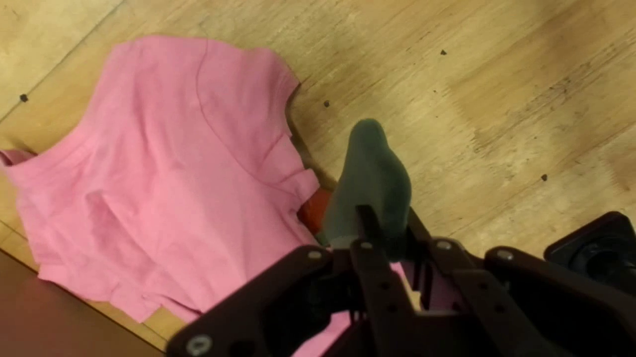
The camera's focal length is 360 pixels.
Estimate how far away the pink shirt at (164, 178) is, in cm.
29.5
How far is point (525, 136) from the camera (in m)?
0.297
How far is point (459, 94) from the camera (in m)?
0.281
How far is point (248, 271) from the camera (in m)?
0.291
